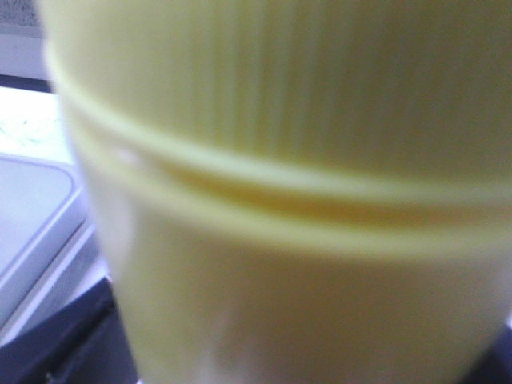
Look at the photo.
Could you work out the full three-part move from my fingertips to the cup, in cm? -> 1.3 right, then 2.4 up, then 5.0 forward
